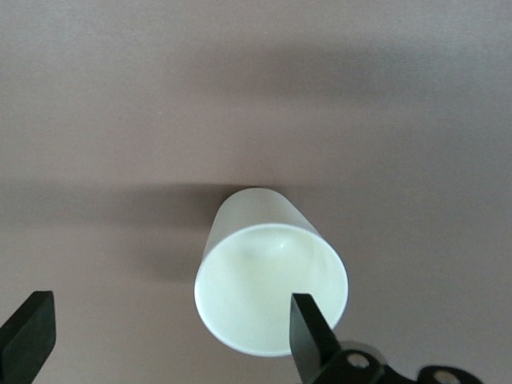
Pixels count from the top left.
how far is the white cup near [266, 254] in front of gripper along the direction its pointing Roughly 11.6 centimetres.
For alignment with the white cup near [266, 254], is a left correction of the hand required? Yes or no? No.
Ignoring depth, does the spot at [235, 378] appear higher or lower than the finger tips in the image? Lower.
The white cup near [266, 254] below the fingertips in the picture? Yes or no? No.
